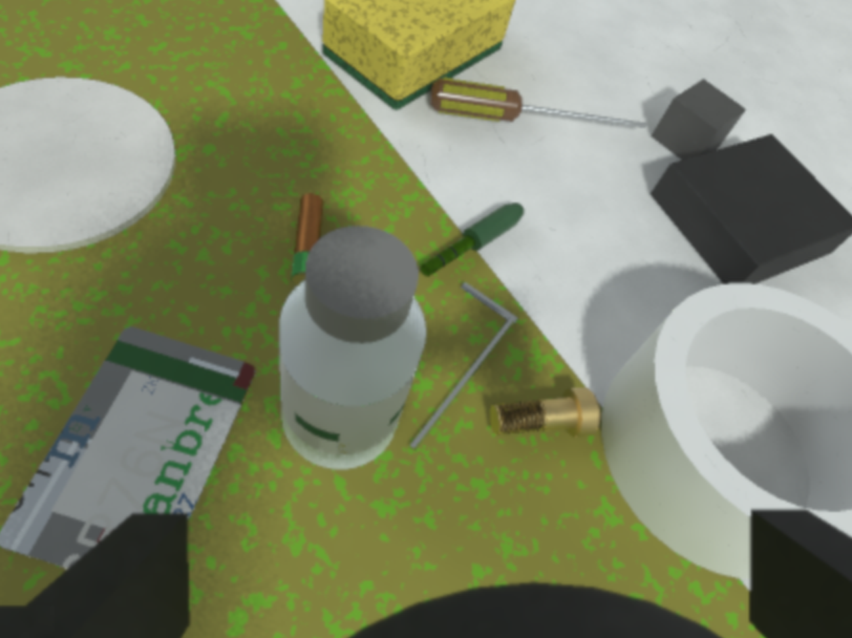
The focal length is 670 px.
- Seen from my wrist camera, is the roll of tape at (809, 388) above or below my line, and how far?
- 0.8 cm up
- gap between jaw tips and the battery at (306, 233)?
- about 18.7 cm
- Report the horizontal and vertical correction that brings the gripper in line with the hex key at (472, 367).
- 1.4 cm right / 1.6 cm up
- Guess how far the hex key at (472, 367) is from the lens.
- about 27.3 cm
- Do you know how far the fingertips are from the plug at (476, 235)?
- about 19.2 cm
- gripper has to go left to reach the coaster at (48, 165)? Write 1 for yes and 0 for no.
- 1
